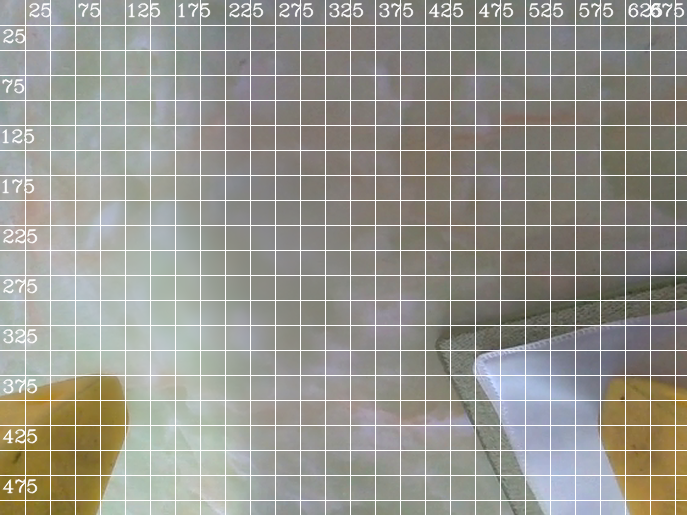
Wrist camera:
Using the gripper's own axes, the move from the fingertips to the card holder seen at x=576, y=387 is 4 centimeters right, 1 centimeter down and 0 centimeters forward.
